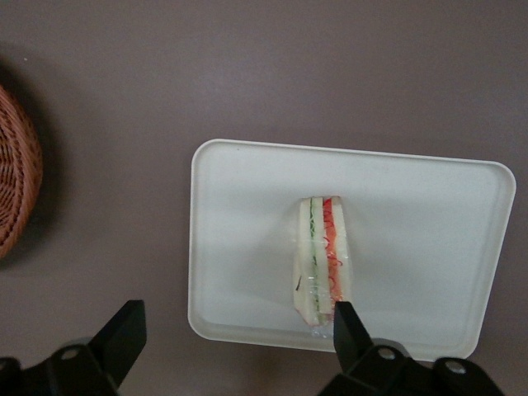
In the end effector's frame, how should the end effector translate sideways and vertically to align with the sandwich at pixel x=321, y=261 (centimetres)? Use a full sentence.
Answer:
The sideways and vertical offset from the gripper's axis to the sandwich at pixel x=321, y=261 is 7.2 cm right and 3.9 cm down.
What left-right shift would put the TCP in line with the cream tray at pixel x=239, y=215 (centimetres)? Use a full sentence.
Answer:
The off-center distance of the cream tray at pixel x=239, y=215 from the gripper centerline is 2.0 cm left.
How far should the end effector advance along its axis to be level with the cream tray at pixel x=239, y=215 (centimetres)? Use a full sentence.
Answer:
Counting only the direction the gripper points, the cream tray at pixel x=239, y=215 is ahead of the jaw tips by 24.0 cm.
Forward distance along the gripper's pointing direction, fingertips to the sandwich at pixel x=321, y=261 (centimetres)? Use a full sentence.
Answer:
The remaining forward travel before the fingers are even with the sandwich at pixel x=321, y=261 is 17.2 cm.
